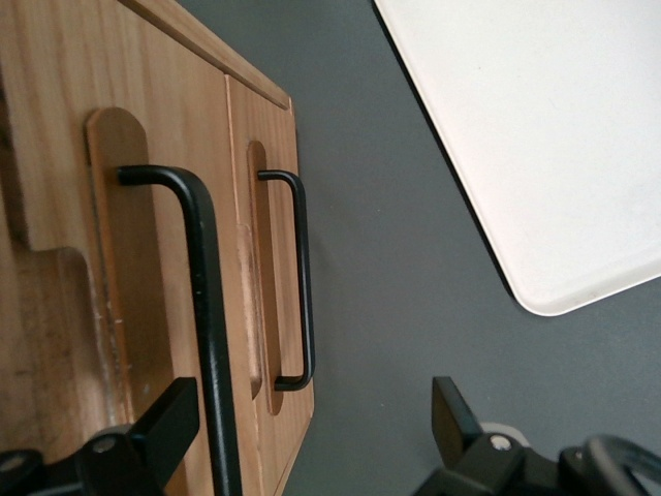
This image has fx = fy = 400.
1. Checking: how far is the black handle at column 207, row 310 from my camera right now? (in cm)
14.5 cm
2. Find the depth of pixel column 135, row 377. (in cm)
14.7 cm
3. How much farther from the camera is pixel column 564, row 295 than pixel column 39, row 205? (in cm)
27.4 cm
4. Is pixel column 169, row 194 farther from the camera than pixel column 426, row 299, or is it the other way around?
Pixel column 426, row 299
5. Guess how far pixel column 396, row 73 is from the lens. (in cm)
38.1 cm
6. Looking at this photo, what's the depth of pixel column 509, row 34? (in cm)
35.9 cm
